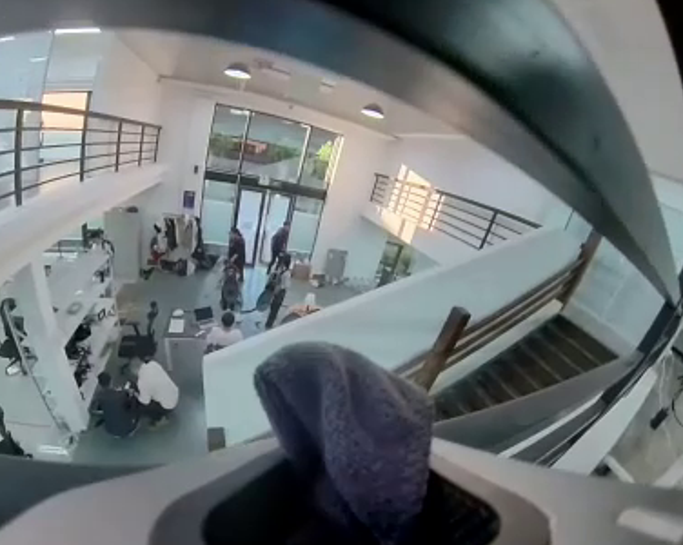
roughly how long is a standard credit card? about 8.6 cm
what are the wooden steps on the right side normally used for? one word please climbing
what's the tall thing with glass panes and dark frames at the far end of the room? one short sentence it's a big window with glass doors at the bottom.
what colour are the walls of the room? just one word white
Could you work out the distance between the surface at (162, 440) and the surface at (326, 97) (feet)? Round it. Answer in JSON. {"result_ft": 23}
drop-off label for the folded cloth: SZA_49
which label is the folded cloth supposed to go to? it goes to SZA_49
